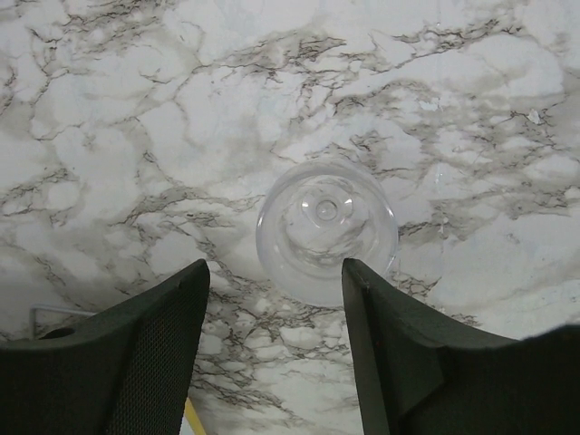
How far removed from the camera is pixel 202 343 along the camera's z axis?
35.5 cm

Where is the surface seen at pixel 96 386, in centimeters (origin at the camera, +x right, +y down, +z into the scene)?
(-3.5, 2.9, 6.2)

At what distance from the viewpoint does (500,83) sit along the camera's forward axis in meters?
0.29

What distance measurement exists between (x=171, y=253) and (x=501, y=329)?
1.037 ft

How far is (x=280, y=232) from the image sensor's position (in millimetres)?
329

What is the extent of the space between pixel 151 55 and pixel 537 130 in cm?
34.1

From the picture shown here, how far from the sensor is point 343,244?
1.064 feet

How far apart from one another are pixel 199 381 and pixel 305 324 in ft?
0.42

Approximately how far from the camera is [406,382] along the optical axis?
72mm

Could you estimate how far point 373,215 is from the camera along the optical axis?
318mm

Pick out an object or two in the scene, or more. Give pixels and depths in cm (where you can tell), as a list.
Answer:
- wine glass (326, 231)
- marbled counter (471, 109): 29.6 cm

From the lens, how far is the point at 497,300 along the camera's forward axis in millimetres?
317

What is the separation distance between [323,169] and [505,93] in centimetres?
16.2

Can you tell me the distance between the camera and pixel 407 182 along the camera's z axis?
31.1 cm

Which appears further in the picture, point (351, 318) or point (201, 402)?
point (201, 402)

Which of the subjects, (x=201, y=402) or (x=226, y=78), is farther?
(x=201, y=402)

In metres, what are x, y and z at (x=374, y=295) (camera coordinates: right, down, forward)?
(0.023, 0.021, 0.101)

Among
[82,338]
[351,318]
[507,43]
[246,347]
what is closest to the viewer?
[82,338]
